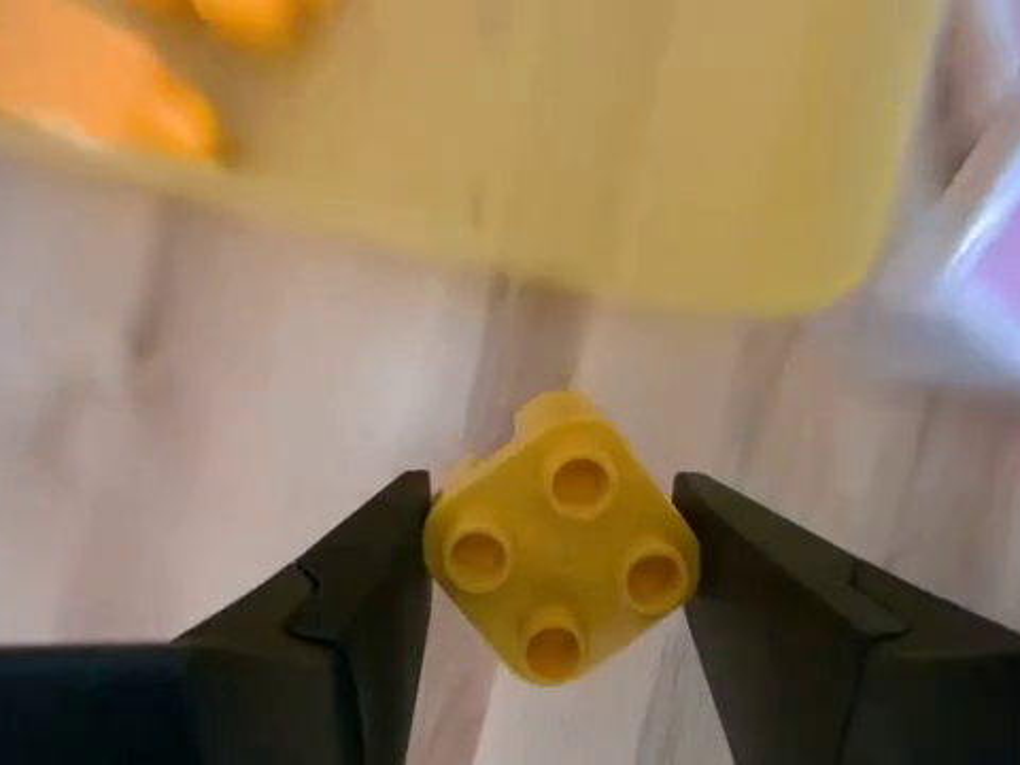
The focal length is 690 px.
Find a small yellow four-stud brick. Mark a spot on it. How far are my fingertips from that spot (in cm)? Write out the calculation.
Where the fingertips would meet: at (561, 509), depth: about 11.0 cm
Small yellow four-stud brick: at (555, 557), depth: about 8.8 cm
Forward = object depth - fingertip depth = 8.8 - 11.0 = -2.2 cm
Right of the fingertips: about -0.3 cm
Down from the fingertips: about 0.3 cm
Distance = sqrt(forward^2 + right^2 + down^2) = sqrt((-2.2)^2 + (-0.3)^2 + 0.3^2) = 2.2 cm
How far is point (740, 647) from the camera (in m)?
0.082
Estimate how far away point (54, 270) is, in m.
0.202
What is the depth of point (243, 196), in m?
0.200
